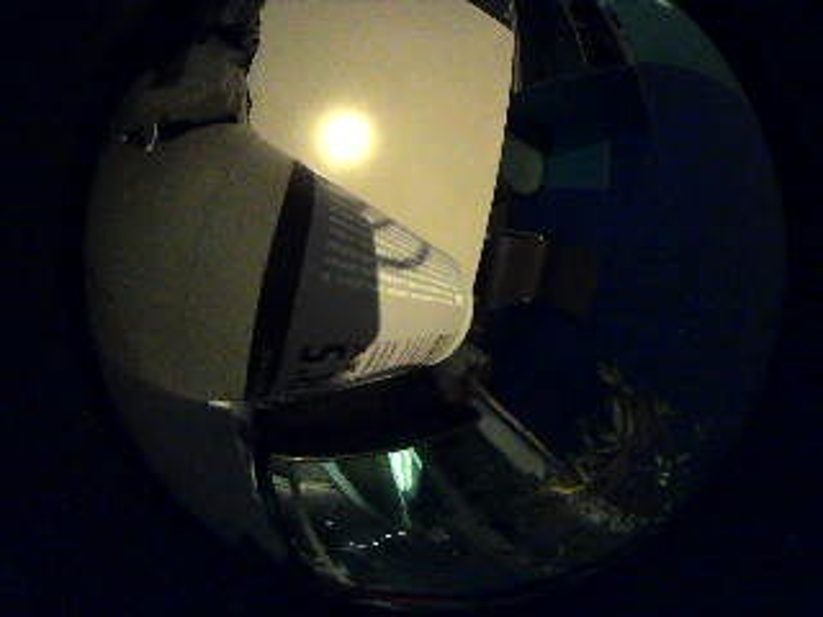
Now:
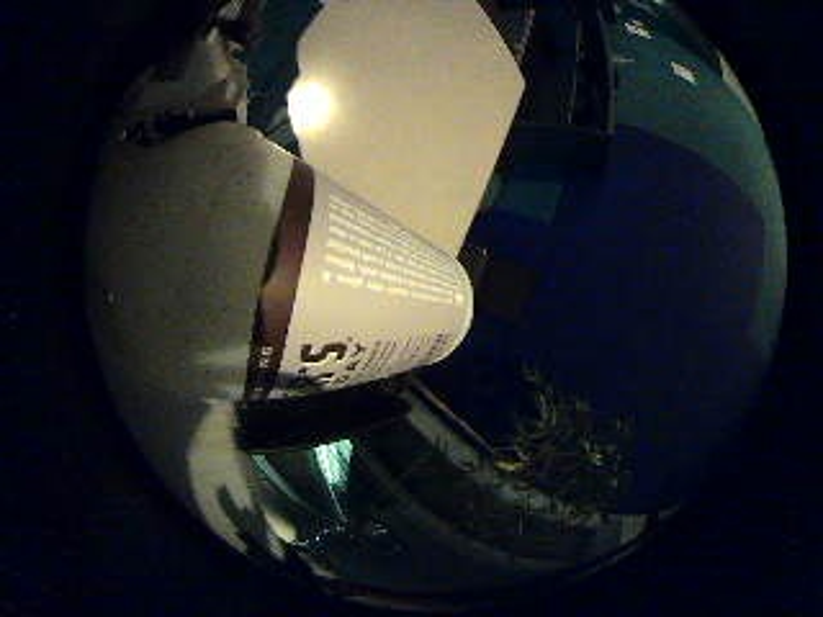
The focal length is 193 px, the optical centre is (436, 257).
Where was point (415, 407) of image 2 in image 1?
[486, 416]
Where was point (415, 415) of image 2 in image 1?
[487, 425]
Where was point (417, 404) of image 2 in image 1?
[488, 413]
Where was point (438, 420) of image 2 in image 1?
[509, 430]
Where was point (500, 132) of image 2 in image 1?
[500, 86]
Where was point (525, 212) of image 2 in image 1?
[578, 184]
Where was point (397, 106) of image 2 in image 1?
[353, 89]
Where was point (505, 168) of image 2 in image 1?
[544, 142]
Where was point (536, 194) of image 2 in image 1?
[584, 161]
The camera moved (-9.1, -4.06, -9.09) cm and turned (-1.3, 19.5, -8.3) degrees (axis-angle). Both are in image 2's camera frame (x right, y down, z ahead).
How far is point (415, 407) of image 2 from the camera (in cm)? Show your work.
In image 1: (486, 416)
Lens distortion: too large to triangulate
Depth ~ 210.8 cm
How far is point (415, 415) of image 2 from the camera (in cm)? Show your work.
In image 1: (487, 425)
Lens distortion: too large to triangulate
Depth ~ 200.2 cm
